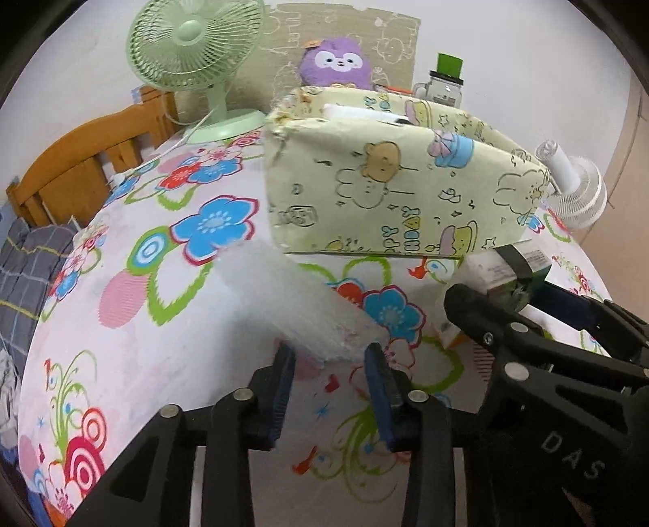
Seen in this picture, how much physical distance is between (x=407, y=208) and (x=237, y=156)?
0.272 metres

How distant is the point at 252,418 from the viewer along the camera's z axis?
68mm

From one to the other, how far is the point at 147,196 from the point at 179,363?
24.2cm

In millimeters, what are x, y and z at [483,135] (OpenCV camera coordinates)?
(155, -148, 179)

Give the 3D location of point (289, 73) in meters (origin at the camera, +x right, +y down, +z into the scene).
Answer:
(-0.085, -0.468, 0.406)

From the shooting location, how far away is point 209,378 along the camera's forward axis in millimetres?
124

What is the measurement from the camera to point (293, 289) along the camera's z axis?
0.162 metres

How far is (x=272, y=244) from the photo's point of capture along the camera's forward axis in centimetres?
18.9

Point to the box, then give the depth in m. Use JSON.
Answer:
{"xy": [385, 191], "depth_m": 0.131}

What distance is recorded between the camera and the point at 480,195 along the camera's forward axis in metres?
0.129

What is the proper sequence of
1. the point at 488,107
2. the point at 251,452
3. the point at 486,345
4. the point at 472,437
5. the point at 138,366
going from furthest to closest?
the point at 488,107
the point at 138,366
the point at 251,452
the point at 486,345
the point at 472,437

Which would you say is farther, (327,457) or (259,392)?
(327,457)

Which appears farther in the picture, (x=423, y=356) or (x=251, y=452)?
(x=423, y=356)

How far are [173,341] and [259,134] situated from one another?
1.215 ft

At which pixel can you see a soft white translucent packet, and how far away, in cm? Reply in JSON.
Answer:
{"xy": [292, 296], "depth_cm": 15.8}

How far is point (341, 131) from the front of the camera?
101mm

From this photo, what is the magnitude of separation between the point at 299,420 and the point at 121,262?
0.685 ft

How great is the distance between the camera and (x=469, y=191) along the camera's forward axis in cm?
12.7

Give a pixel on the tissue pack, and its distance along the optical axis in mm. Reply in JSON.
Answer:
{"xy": [499, 272], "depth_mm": 96}

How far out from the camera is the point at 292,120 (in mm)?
102
